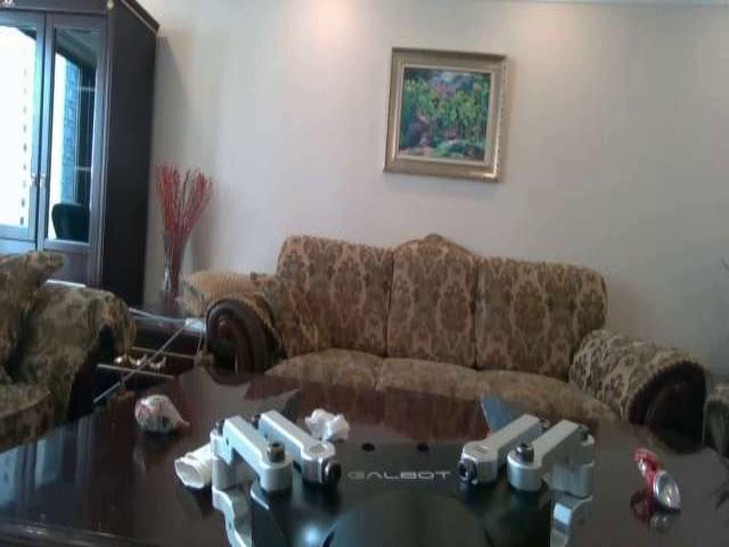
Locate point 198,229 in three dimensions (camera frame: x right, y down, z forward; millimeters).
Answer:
(-1267, -276, 2761)

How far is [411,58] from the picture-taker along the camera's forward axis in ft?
8.541

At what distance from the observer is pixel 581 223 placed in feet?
8.184

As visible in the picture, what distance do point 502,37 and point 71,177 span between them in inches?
119.02

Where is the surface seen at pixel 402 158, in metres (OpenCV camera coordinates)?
(0.242, -0.637, 2.629)

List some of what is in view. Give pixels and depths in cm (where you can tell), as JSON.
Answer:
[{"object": "ball", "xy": [157, 413], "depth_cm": 79.1}, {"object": "paper", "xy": [327, 425]}, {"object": "can", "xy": [657, 479], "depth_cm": 76.7}, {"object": "cone", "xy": [197, 467], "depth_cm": 63.4}]

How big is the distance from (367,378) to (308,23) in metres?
2.036

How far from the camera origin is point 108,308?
4.508 ft

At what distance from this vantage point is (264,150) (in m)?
2.731

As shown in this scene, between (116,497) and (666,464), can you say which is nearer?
(116,497)

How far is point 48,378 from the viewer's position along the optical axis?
1.229 metres

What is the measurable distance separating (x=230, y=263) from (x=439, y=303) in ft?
5.019

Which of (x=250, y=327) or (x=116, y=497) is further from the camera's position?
(x=250, y=327)

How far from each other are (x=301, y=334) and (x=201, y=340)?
49.7 cm

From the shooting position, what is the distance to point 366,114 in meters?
2.657

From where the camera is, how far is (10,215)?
247.1cm

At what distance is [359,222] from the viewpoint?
2662mm
